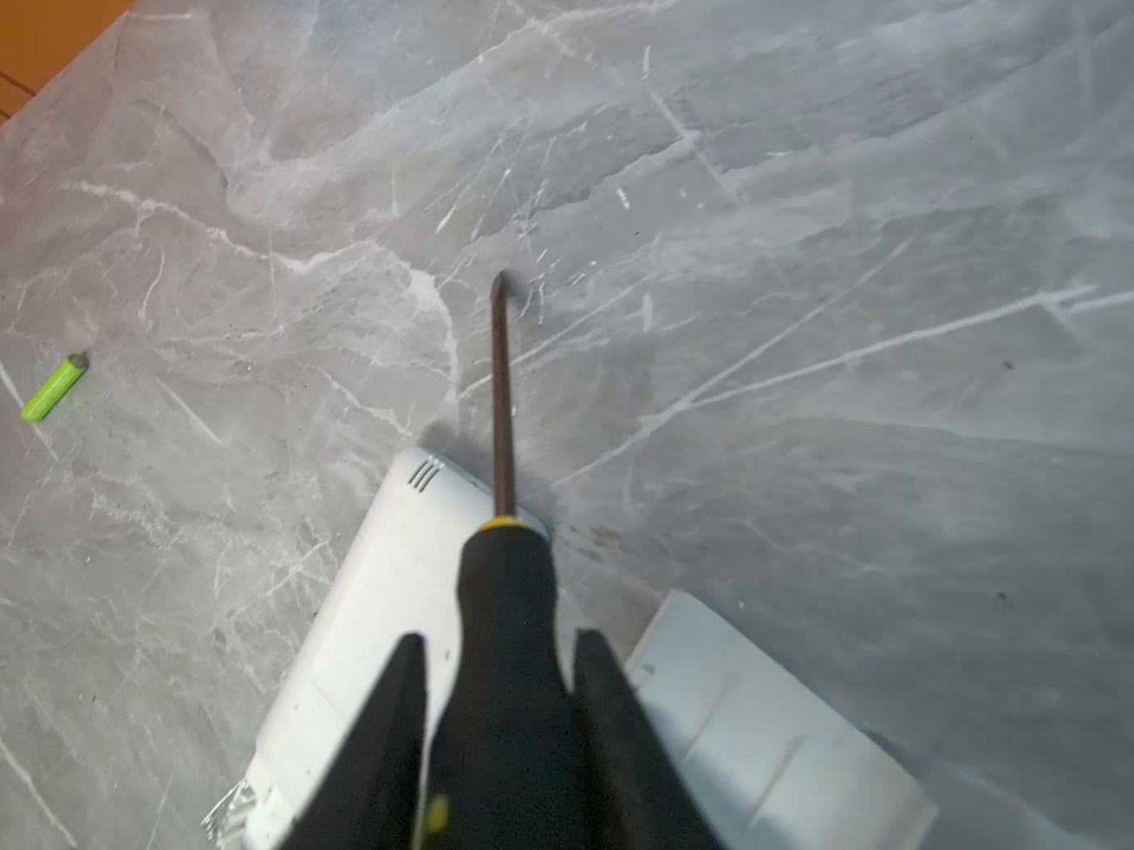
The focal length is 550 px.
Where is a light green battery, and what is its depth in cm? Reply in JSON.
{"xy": [53, 387], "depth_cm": 29.2}
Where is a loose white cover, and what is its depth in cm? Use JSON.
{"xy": [778, 728], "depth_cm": 12.0}
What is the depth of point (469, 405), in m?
0.18
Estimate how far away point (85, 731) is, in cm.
22.0
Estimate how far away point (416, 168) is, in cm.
22.2
